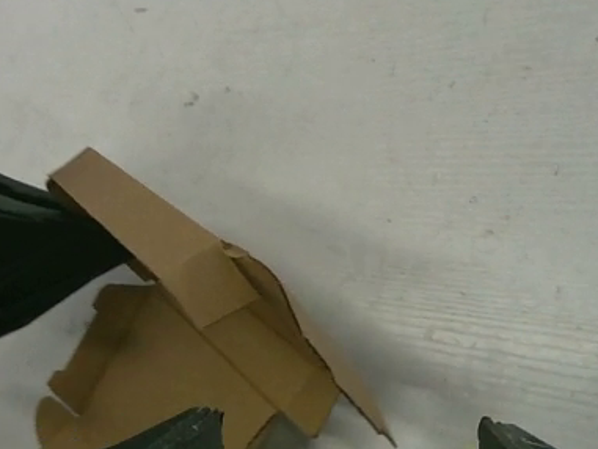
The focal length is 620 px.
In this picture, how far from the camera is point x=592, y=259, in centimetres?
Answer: Roughly 23 centimetres from the viewpoint.
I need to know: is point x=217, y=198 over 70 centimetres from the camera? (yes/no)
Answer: No.
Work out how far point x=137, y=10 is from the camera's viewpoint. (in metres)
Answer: I'd estimate 0.43 metres.
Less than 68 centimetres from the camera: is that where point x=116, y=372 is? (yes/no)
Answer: Yes.
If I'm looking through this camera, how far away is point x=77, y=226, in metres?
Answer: It's about 0.28 metres away.
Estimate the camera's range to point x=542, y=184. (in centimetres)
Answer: Maybe 25 centimetres.
